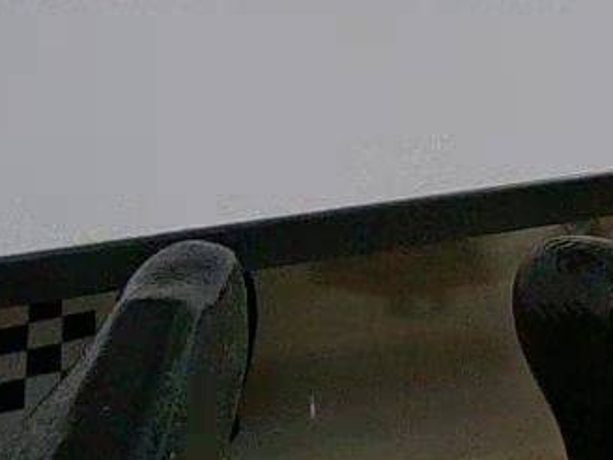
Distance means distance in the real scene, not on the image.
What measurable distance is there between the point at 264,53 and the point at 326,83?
0.020 meters

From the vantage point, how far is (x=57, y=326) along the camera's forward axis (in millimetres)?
686

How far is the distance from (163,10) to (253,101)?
0.046 meters

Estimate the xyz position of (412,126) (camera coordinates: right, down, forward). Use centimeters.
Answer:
(2.7, -2.6, 19.0)

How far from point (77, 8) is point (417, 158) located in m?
0.109

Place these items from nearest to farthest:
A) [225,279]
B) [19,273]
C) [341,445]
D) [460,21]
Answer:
[225,279]
[19,273]
[460,21]
[341,445]

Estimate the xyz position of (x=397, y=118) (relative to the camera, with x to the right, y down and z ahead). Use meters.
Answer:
(0.023, -0.029, 0.192)

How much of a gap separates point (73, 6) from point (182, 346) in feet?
0.570

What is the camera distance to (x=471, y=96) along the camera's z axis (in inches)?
7.78

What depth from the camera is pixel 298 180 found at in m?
0.179

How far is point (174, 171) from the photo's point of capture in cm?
18.1

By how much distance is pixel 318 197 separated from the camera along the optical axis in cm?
17.6

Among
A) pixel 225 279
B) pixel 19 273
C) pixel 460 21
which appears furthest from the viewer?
pixel 460 21

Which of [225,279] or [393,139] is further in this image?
[393,139]

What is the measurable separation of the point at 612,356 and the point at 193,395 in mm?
41

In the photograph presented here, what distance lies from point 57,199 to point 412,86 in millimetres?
94

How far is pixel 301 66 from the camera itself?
0.668ft

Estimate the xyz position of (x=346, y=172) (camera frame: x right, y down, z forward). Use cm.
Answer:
(1.0, -1.4, 18.1)

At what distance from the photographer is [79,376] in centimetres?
6.9

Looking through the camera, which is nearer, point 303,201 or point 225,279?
point 225,279

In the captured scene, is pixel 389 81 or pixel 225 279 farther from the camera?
pixel 389 81

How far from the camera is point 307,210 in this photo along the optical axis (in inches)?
6.82

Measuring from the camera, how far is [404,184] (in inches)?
7.02
